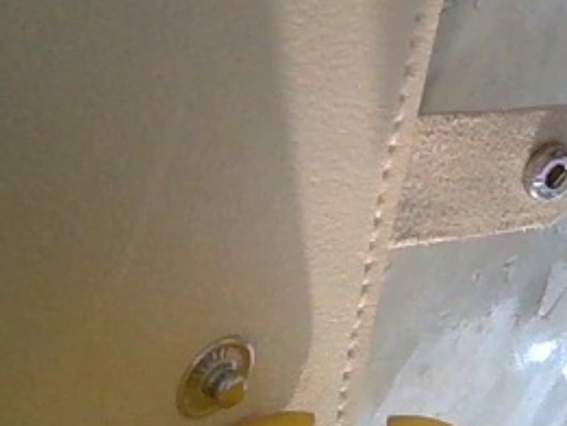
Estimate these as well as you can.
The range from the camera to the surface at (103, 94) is 2.4 in.
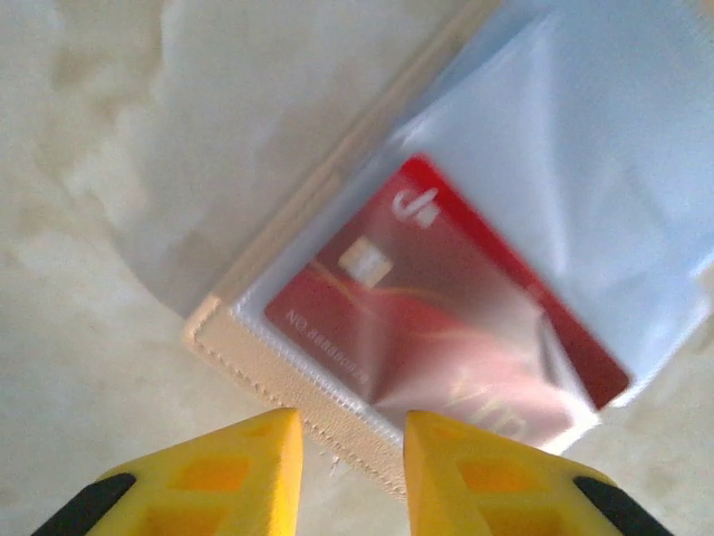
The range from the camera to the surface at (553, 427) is 4.8 in.
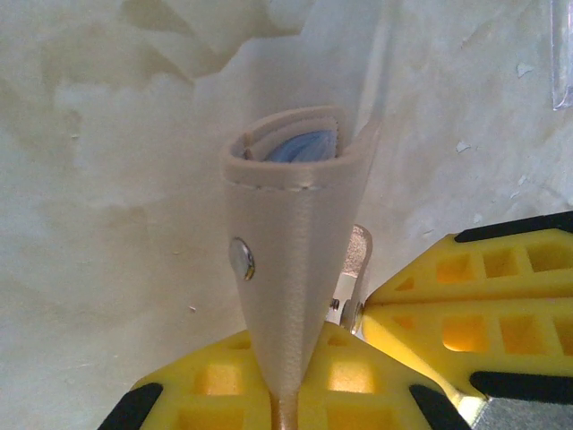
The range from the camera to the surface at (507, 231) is 4.1 in.
